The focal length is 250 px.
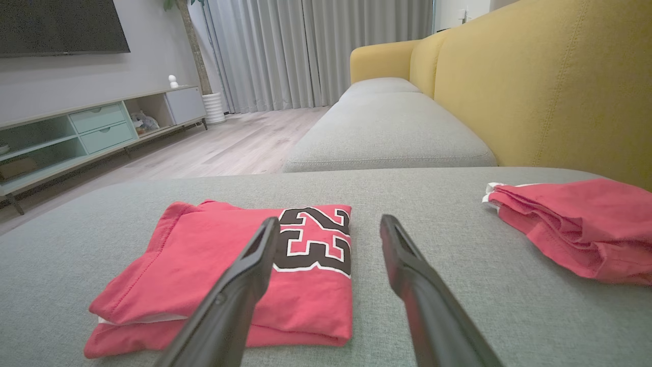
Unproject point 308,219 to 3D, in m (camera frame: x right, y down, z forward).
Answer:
(-0.017, 0.015, 0.247)

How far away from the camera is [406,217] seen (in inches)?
11.48

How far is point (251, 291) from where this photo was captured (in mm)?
78

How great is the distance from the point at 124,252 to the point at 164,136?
313.2 centimetres

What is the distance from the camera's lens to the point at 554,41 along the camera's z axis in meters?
0.439

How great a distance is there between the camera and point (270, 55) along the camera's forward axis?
337.9 centimetres

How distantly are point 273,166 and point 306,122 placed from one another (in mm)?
1257

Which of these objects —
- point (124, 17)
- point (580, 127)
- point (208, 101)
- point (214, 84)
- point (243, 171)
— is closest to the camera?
point (580, 127)

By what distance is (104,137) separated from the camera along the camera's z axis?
180.8 centimetres

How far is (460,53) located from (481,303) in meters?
1.078

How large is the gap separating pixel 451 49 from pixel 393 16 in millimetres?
2400

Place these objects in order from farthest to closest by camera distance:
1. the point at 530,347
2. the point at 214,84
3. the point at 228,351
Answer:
the point at 214,84, the point at 530,347, the point at 228,351

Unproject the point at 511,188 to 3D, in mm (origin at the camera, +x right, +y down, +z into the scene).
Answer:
(203, -17, 271)

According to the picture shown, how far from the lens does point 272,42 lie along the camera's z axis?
3291 millimetres

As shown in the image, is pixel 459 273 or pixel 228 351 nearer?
pixel 228 351

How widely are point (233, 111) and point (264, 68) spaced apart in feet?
2.667

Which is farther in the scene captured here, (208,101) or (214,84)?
(214,84)

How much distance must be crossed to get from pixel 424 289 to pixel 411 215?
235 mm

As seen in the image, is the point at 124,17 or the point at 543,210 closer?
the point at 543,210

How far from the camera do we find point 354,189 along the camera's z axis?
0.371 metres

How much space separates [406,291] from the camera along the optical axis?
7.8 centimetres

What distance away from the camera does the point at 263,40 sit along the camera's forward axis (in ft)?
10.825

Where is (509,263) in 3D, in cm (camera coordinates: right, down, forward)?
(16.4, 5.3, 22.2)
